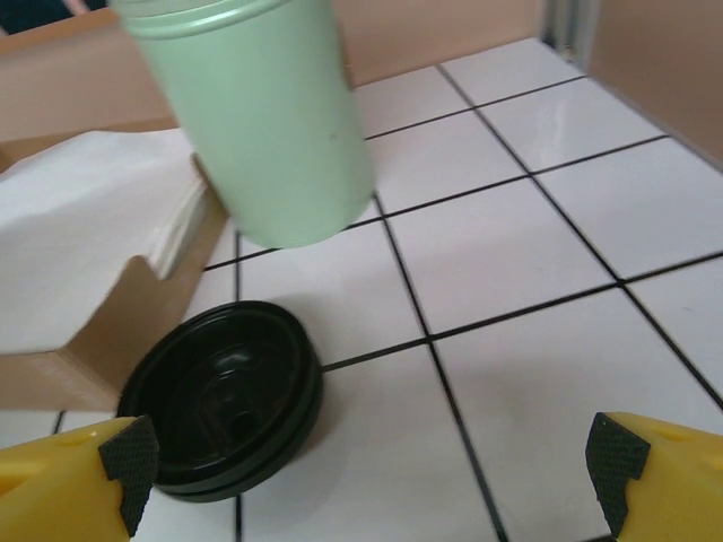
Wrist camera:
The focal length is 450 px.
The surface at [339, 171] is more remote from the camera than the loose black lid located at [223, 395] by 2.5 inches.
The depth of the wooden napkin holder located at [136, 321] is 8.8 inches.
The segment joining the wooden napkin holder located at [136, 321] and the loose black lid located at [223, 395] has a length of 2.5 inches.
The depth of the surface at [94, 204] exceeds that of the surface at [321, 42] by 3.1 inches.
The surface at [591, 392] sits 7.4 inches from the camera.
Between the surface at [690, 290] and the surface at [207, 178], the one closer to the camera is the surface at [690, 290].
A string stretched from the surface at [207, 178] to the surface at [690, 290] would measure 11.2 inches.
